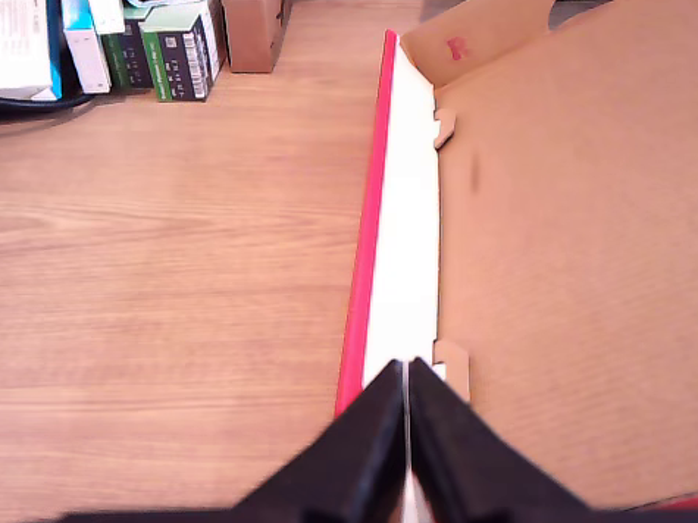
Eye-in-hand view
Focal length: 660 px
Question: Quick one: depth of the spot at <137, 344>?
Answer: 28.6 cm or so.

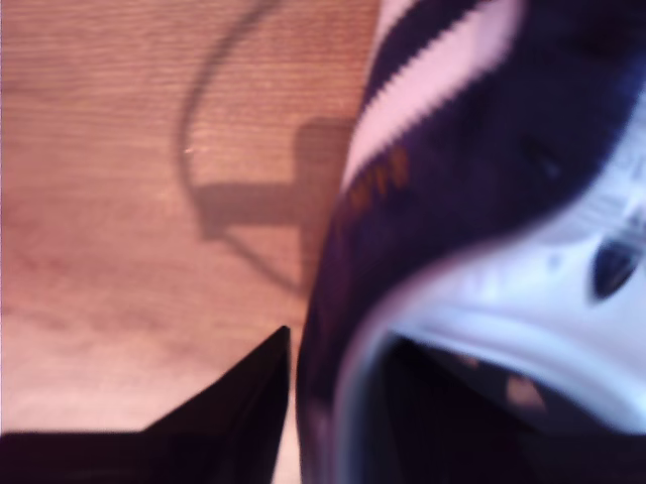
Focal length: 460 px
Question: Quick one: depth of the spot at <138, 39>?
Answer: 12.9 cm or so.

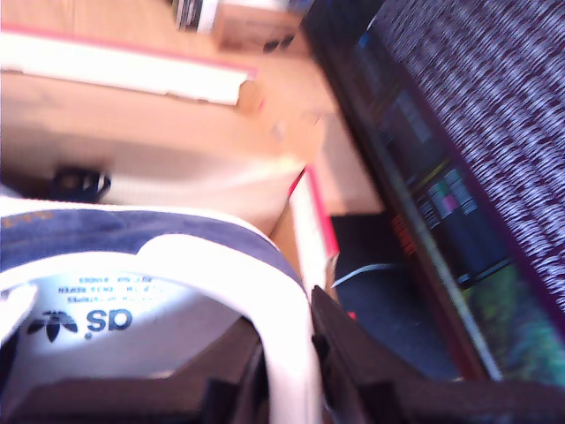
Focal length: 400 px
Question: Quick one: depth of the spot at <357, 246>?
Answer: 41.5 cm or so.

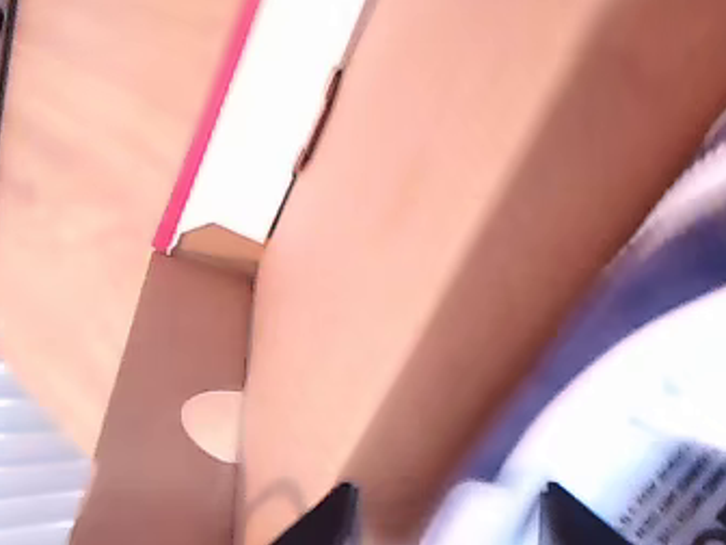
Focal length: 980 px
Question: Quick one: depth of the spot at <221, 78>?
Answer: 39.4 cm or so.

